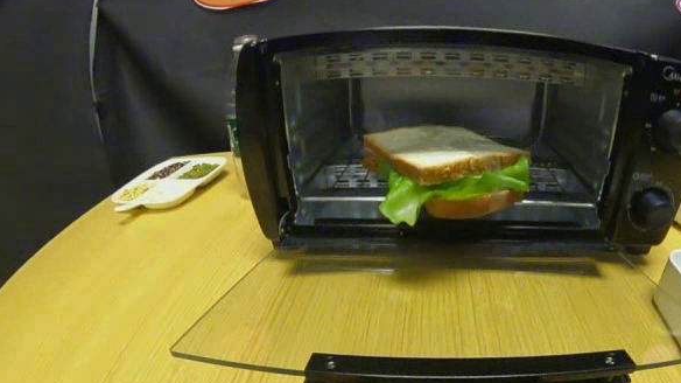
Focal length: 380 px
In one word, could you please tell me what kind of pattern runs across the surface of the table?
Woodgrain
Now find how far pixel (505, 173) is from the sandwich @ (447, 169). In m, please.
about 0.048 m
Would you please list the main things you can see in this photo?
I can see a toaster oven with its glass door open, a sandwich, a white divided dish, a wooden table, part of a white object at the right edge and a dark backdrop.
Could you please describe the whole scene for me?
A black toaster oven sits on a yellowish wooden table with its glass door folded open, and a sandwich with green leaves is at its opening. To the left is a white divided dish holding small portions of different coloured contents, and part of a white object shows at the right edge. A dark covering fills the background.
